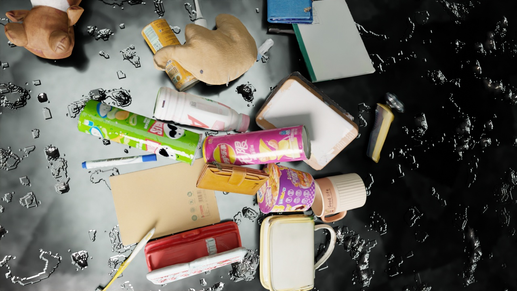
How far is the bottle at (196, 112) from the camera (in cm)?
77.7
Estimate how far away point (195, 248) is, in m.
0.708
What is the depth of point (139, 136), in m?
0.715
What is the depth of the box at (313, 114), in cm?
77.5
